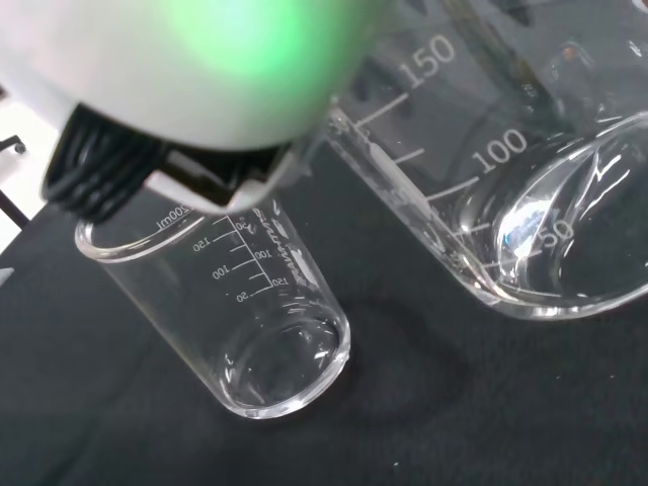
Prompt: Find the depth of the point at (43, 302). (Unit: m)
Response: 0.400 metres

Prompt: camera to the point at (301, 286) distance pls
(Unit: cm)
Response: 26.8 centimetres

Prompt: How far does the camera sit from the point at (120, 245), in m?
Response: 0.199 metres

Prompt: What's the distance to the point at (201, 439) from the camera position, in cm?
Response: 24.8 centimetres

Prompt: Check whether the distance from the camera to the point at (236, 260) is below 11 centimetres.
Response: no

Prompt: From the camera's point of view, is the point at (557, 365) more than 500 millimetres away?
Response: no

